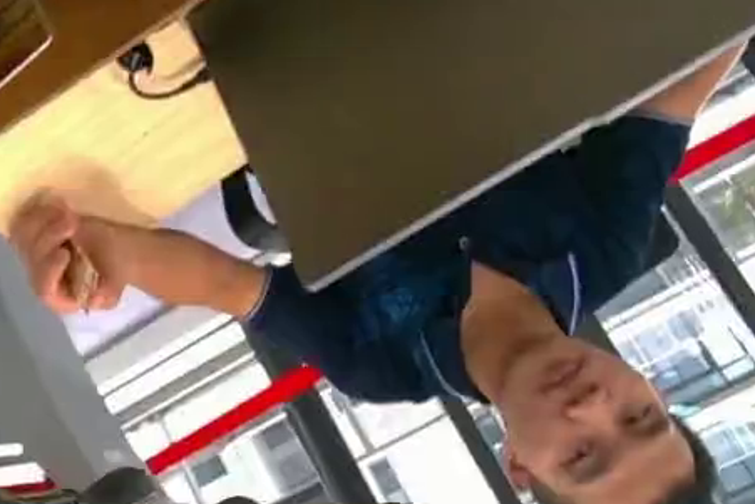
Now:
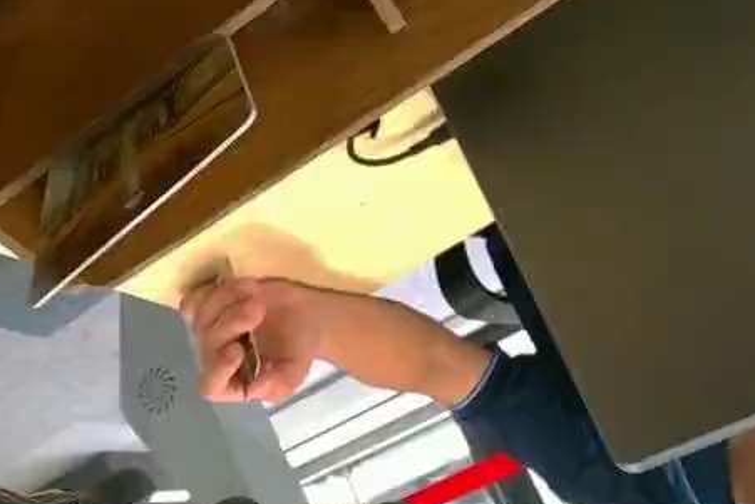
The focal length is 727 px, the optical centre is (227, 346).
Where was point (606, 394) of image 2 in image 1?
[300, 242]
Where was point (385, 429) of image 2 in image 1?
[197, 372]
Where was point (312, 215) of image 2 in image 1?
[107, 143]
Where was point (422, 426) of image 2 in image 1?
[231, 366]
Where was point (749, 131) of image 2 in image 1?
[384, 69]
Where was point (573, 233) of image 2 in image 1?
[284, 140]
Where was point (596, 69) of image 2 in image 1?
[302, 24]
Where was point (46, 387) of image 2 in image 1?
out of view
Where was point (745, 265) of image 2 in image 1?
[378, 155]
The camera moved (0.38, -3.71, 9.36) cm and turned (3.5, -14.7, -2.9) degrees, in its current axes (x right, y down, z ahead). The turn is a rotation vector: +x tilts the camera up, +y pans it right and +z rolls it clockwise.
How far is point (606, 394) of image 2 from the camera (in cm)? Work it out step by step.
In image 1: (300, 242)
Lens distortion: small
With the camera's turn undone = (300, 242) rotated by (-3.5, 14.7, 2.9) degrees = (501, 291)
Disparity in x = 501 - 606 = -105 px
Pixels from centre = 501 - 227 = 274 px
Depth = (focal length * move right - pixels from centre * move ahead) / disparity = (727 * 0.38 - 274 * 9.36) / (-105) = (276.26 - 2564.64) / (-105) = -2288.38 / (-105) = 21.8 cm
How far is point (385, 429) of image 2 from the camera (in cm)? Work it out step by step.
In image 1: (197, 372)
Lens distortion: small
With the camera's turn undone = (197, 372) rotated by (-3.5, 14.7, 2.9) degrees = (384, 421)
Disparity in y = 421 - 429 = -8 px, too small to triangulate
Depth by eye: about 371.7 cm
